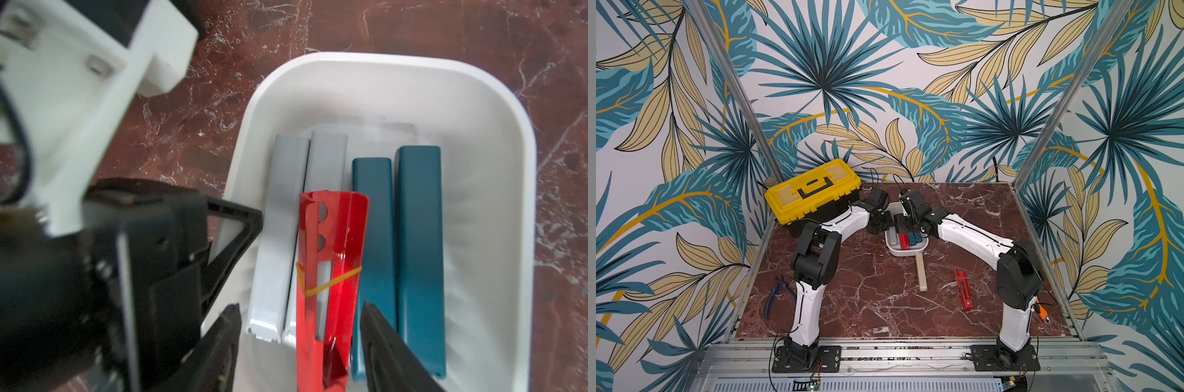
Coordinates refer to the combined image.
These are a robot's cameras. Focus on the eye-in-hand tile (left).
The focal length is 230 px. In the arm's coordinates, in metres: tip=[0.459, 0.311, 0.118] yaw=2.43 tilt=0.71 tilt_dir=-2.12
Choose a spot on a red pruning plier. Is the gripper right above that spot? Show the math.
Red pruning plier: pixel (331, 231)
Where the gripper would land: (308, 296)
Error right in the picture: about 0.013 m
Error up in the picture: about 0.035 m
Picture right, in the arm's axes = (cos(yaw), sin(yaw)) = (cos(2.43), sin(2.43)) = (-0.757, 0.653)
Picture up, in the arm's axes = (-sin(yaw), cos(yaw)) = (-0.653, -0.757)
Move = error right * picture right + error up * picture up = 0.013 * (-0.757, 0.653) + 0.035 * (-0.653, -0.757) = (-0.033, -0.018) m
Goal = tip + move = (0.459, 0.311) + (-0.033, -0.018) = (0.426, 0.293) m
Length of the move = sqrt((-0.033)^2 + (-0.018)^2) = 0.038 m
Lined up (within 0.02 m)? 0.038 >= 0.02, so no
